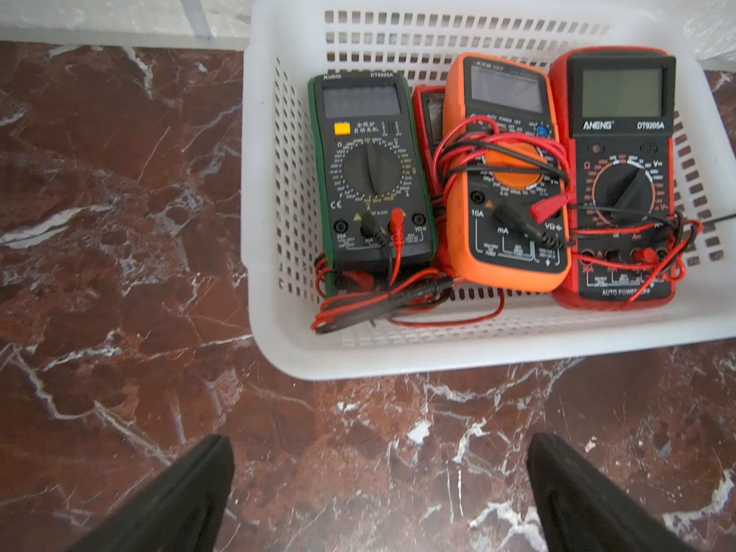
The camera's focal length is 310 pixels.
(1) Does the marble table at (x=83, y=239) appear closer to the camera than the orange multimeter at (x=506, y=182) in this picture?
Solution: no
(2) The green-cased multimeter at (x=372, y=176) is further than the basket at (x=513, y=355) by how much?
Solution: Approximately 4.3 cm.
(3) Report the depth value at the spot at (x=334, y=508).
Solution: The spot at (x=334, y=508) sits about 24.8 cm away.
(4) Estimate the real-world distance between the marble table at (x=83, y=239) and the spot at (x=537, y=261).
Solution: It comes to 36.4 cm.
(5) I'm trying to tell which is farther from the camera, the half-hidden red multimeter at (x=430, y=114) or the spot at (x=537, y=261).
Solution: The half-hidden red multimeter at (x=430, y=114), by depth.
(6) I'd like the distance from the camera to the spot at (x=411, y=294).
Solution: That's 21.0 cm.
